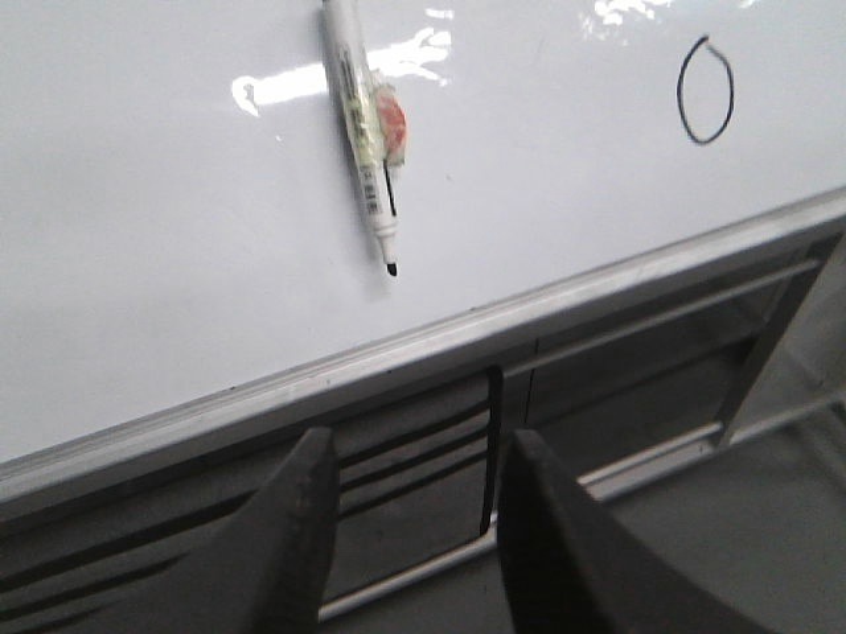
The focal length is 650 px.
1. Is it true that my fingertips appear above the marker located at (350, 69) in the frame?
No.
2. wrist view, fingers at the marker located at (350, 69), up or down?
up
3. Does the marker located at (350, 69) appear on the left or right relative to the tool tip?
left
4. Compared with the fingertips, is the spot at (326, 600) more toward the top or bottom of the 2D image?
Bottom.
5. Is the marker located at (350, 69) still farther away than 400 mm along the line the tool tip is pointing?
No.
